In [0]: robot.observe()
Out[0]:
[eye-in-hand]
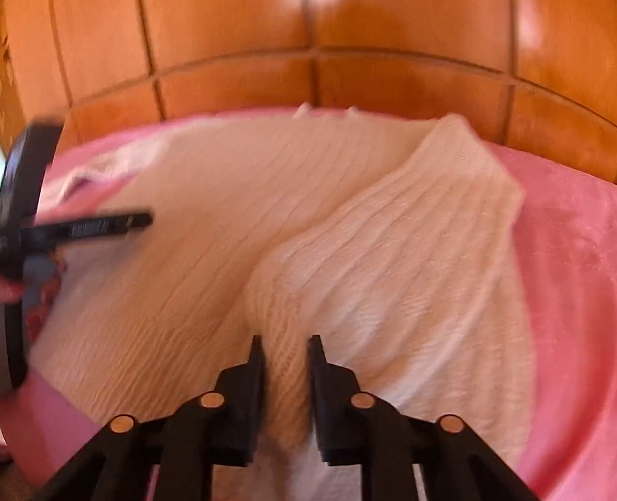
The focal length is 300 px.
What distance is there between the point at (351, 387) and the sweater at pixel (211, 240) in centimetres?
about 17.1 centimetres
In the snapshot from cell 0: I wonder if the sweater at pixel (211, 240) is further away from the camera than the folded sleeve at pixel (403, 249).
yes
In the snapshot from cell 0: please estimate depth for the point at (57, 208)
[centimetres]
about 34.5 centimetres
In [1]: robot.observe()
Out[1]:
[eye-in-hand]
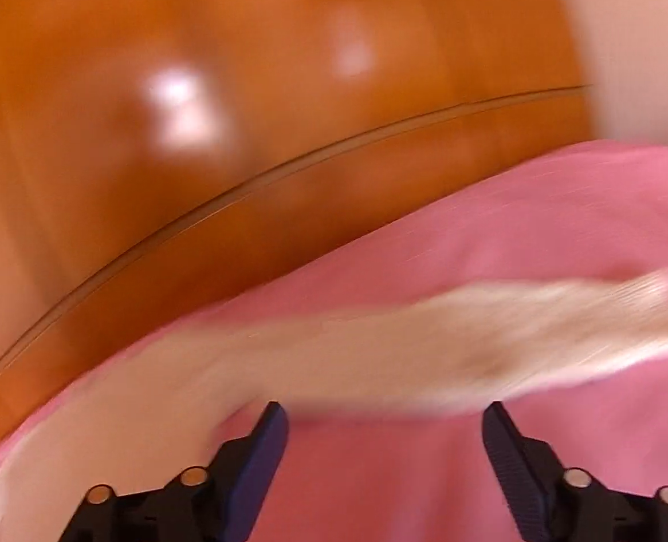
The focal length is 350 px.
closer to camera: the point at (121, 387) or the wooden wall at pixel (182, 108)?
the point at (121, 387)
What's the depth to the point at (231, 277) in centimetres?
about 56.4 centimetres
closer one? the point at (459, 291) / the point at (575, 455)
the point at (575, 455)
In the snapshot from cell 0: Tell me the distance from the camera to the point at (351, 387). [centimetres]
about 8.7 centimetres
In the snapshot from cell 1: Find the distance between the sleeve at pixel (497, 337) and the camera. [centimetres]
about 22.6 centimetres
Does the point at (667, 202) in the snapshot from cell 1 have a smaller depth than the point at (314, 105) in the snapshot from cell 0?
yes
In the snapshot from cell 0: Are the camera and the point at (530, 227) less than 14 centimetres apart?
no
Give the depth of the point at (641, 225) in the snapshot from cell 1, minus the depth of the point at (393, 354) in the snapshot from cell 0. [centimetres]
13.2 centimetres
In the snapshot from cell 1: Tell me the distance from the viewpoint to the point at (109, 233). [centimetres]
about 49.3 centimetres
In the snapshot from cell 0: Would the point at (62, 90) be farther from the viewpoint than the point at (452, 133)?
yes
